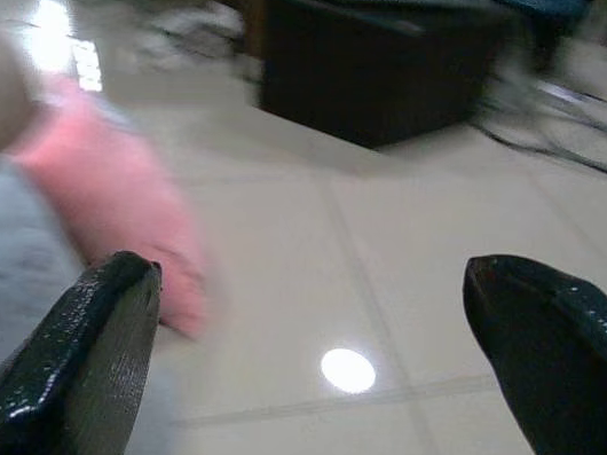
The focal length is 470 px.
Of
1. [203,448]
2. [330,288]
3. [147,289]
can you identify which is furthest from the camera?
[330,288]

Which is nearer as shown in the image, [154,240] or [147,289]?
[147,289]

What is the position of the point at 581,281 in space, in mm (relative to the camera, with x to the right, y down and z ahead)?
(46, 9, 79)

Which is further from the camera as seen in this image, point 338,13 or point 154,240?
point 338,13

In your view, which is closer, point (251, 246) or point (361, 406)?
point (361, 406)

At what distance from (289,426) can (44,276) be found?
15.34 inches

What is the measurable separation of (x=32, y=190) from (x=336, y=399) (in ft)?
1.602

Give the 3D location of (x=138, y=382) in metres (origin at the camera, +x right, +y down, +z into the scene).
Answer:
(-0.033, 0.031, 0.089)

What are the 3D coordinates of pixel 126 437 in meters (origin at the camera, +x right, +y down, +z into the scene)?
(-0.033, 0.039, 0.083)

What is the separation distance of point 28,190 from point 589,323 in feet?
1.621

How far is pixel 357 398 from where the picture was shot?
0.687 meters

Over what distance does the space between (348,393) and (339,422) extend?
0.157 feet

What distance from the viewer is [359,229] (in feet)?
3.085

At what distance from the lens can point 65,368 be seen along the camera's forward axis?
0.191 feet

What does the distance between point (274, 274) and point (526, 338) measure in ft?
2.496

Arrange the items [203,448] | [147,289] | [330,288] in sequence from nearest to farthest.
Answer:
[147,289], [203,448], [330,288]

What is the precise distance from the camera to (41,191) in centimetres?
49.2

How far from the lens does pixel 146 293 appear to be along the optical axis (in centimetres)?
8.9

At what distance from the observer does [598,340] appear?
0.067m

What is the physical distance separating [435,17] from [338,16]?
20.8cm

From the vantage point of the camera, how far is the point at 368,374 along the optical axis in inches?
28.27

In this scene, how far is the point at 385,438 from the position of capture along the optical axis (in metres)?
0.648

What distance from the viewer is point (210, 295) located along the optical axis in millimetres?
784
